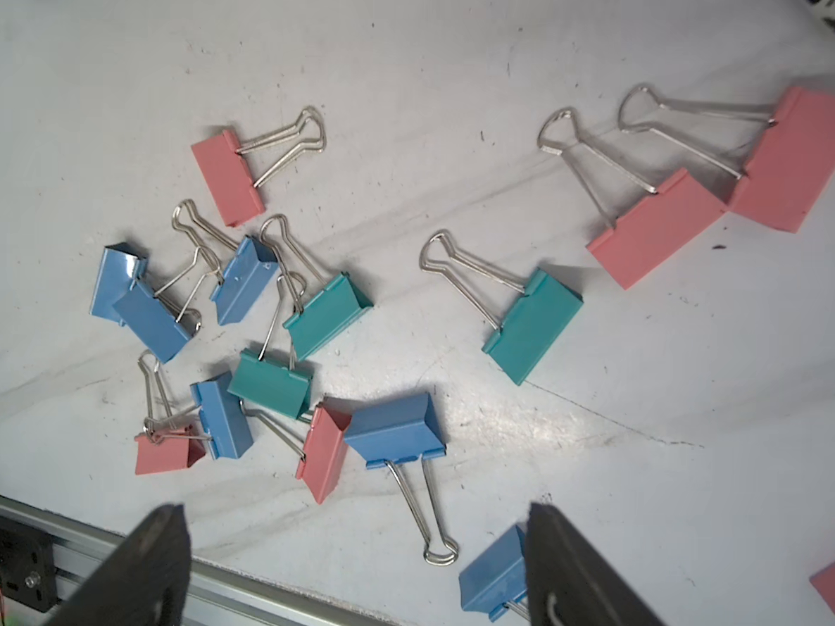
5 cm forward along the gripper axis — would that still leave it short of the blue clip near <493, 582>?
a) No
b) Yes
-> b
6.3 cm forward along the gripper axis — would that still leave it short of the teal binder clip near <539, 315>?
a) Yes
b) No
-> a
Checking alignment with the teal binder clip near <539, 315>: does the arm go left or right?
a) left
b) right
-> b
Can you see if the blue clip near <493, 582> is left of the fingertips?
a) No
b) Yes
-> a
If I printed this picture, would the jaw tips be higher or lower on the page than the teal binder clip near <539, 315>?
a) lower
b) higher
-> a
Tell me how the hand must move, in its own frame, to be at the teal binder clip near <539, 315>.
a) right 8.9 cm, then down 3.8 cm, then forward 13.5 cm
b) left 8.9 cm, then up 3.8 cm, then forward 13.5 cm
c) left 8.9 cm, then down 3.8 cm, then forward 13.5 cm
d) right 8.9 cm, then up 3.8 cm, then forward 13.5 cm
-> a
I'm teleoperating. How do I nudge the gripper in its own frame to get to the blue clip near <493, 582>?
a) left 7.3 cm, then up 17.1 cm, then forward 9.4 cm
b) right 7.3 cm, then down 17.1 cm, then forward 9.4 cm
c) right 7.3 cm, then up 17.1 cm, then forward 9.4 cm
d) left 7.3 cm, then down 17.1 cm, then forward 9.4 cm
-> b
